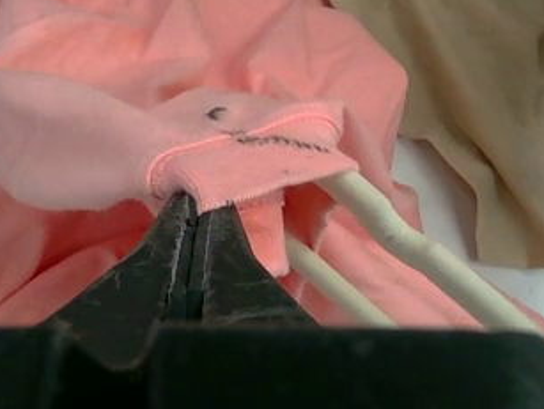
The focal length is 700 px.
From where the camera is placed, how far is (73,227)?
31.0cm

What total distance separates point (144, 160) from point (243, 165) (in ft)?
0.072

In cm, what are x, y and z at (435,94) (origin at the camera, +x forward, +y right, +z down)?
(41.5, 9.6, -6.6)

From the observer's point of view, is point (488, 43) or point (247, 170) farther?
point (488, 43)

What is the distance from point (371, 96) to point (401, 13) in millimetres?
113

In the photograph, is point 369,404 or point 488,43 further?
point 488,43

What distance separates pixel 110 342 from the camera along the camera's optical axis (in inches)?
2.96

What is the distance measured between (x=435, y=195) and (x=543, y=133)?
0.090 metres

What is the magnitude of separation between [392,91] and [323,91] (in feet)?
0.107

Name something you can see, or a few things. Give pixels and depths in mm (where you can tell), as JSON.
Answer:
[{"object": "rods", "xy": [385, 223], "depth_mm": 171}, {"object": "t-shirt", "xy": [121, 82]}]

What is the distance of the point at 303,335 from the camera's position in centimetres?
3.6

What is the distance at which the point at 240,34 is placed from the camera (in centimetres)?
33.7

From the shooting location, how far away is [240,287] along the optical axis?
9.5 centimetres

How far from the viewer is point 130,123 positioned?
0.161 m

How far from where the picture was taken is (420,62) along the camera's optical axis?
0.413m

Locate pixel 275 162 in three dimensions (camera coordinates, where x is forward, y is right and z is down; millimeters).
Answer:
(149, 1, -9)

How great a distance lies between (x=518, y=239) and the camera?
0.416m

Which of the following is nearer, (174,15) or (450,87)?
(174,15)
